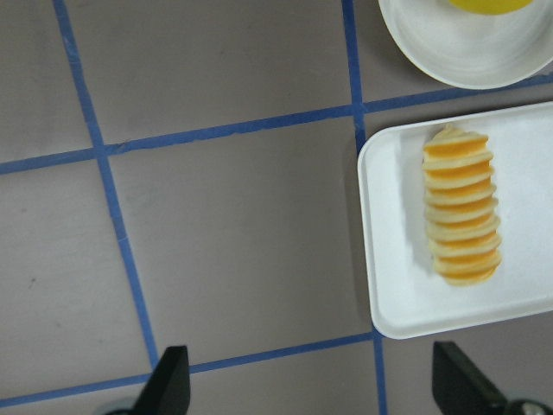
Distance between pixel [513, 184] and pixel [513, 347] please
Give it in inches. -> approx 7.6 inches
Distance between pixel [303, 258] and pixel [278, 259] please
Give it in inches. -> approx 1.0 inches
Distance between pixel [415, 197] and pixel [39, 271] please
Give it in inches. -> approx 14.7 inches
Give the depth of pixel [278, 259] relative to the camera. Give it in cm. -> Depth: 40.4 centimetres.
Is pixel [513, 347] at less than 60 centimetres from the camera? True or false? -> true
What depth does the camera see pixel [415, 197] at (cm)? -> It's roughly 39.7 centimetres from the lens.
